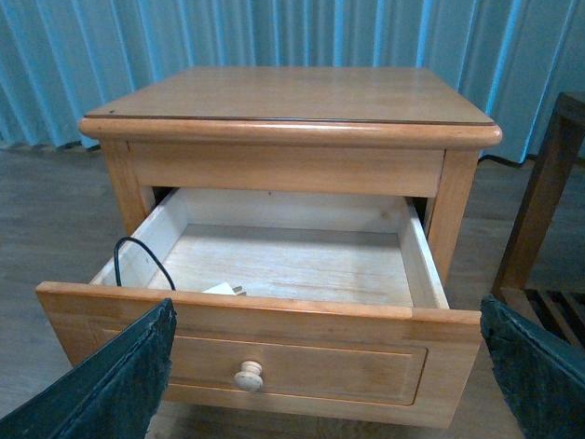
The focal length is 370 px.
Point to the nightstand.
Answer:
(291, 93)

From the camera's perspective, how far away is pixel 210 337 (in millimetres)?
312

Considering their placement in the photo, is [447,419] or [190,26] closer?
[447,419]

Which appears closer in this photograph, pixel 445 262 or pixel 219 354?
pixel 219 354

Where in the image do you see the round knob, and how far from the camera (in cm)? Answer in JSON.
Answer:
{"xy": [249, 375], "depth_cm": 30.7}

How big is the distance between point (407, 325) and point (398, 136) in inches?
7.99

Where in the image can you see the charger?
(221, 288)

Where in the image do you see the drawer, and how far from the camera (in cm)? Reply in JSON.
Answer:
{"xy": [272, 317], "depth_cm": 29.1}

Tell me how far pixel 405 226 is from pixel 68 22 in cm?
173.6

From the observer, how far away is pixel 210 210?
1.885ft

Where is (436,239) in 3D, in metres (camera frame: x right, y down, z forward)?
(0.181, 0.025, 0.466)

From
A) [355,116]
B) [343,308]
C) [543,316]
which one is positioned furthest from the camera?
[543,316]

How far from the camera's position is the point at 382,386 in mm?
322

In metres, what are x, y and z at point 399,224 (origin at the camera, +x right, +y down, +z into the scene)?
(0.154, 0.007, 0.538)

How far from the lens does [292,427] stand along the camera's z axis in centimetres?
61.3

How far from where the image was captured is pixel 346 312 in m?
0.282

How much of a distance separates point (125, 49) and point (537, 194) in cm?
163.7

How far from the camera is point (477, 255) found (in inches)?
39.09

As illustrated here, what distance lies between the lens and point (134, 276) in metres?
0.431

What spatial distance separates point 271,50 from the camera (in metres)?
1.522

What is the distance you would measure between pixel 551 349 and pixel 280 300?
0.756 ft
